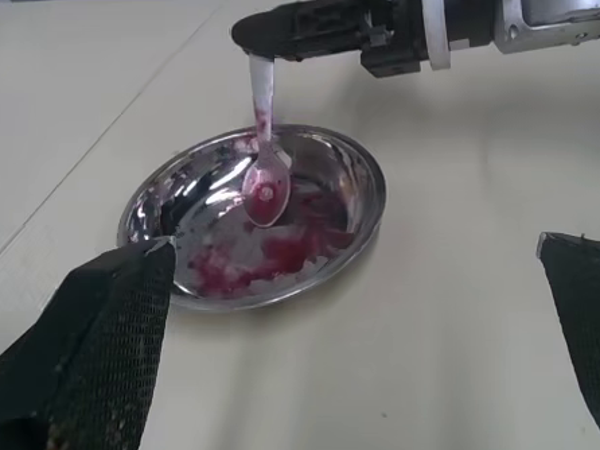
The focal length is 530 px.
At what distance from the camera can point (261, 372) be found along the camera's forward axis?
232mm

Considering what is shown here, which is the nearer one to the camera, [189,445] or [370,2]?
[189,445]

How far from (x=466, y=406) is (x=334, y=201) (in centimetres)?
12.4

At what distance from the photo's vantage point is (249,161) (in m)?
0.312

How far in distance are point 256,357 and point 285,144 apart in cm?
12.6

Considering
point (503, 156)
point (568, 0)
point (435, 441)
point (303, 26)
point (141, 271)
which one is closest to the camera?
point (141, 271)

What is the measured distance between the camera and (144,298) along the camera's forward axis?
0.280 ft

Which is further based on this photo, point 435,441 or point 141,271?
point 435,441

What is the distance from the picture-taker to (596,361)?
8.2cm

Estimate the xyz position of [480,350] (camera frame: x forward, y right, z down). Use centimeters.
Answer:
(22.0, 7.5, 5.2)

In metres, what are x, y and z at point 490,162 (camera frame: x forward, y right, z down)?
(0.303, 0.110, -0.036)

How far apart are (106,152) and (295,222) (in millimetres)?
180

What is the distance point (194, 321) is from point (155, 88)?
26.2 cm

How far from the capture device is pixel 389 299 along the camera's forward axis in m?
0.247

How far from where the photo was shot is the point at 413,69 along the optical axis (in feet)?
0.882

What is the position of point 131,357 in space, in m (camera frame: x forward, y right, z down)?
(0.079, -0.024, 0.019)

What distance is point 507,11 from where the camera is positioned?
0.237 m

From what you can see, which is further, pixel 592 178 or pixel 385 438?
pixel 592 178

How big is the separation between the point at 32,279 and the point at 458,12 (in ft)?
0.865

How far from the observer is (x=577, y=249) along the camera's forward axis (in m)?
0.086

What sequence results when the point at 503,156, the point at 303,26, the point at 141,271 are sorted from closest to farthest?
the point at 141,271 → the point at 303,26 → the point at 503,156

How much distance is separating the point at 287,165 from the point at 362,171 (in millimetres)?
49

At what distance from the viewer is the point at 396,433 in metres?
0.202
